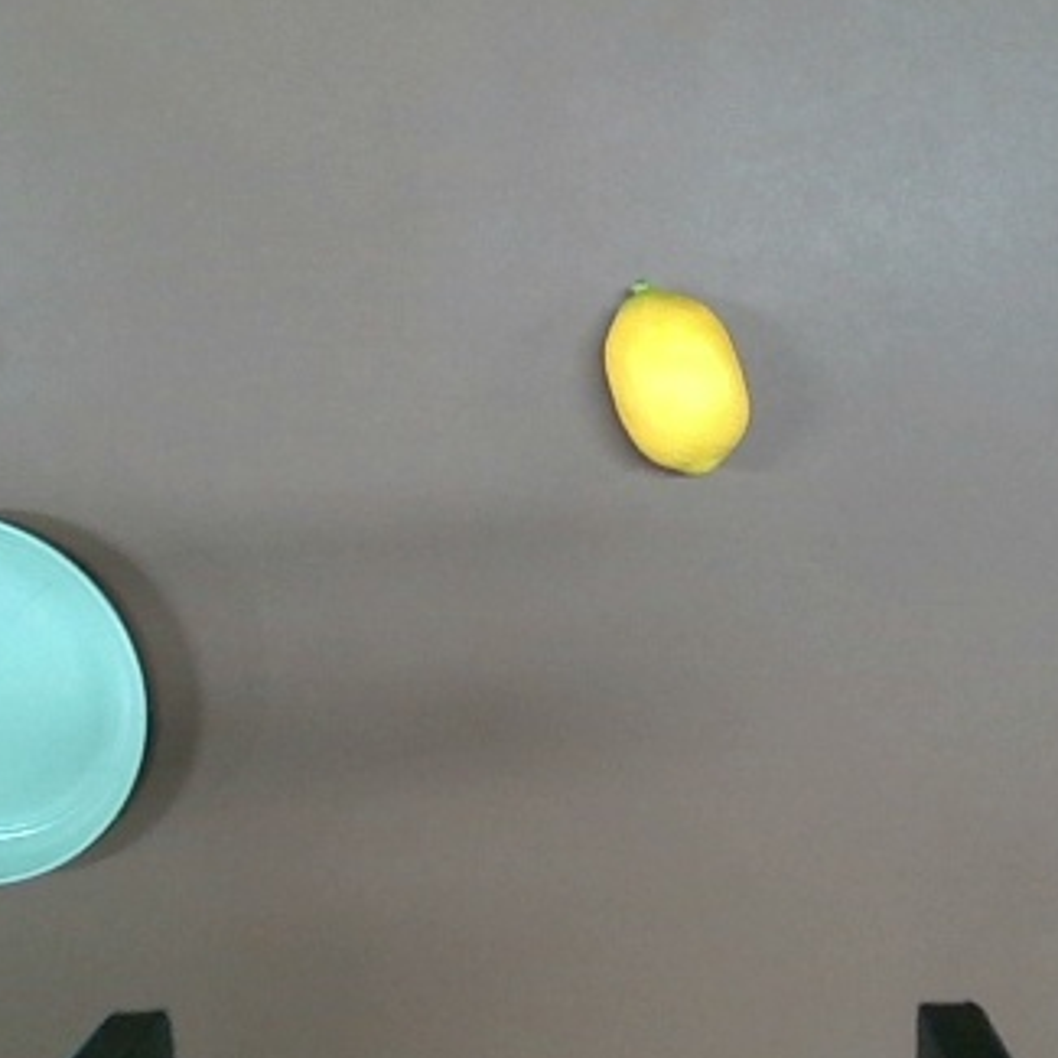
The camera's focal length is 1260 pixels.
Let's figure out how wide the lemon at pixel (672, 366) is. Reply in plain English.
=> 60 millimetres, roughly.
Please tell me the depth of the lemon at pixel (672, 366) as seen from the camera. Reply in plain English.
=> 557 millimetres.
